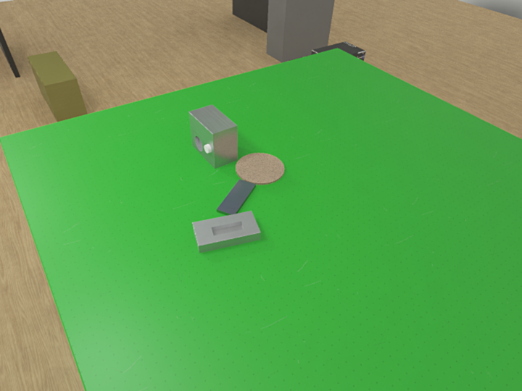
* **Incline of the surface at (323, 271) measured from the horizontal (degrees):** 0°
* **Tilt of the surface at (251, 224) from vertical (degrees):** 90°
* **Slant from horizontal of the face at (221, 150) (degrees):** 90°
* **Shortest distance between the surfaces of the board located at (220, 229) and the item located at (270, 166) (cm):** 8.5 centimetres
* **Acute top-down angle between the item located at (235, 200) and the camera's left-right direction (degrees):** 66°
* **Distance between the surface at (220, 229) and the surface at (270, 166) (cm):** 18.8 centimetres
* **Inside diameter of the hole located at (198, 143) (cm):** 3.1 centimetres
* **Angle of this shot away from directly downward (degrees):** 47°
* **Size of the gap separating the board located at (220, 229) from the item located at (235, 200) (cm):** 0.8 centimetres
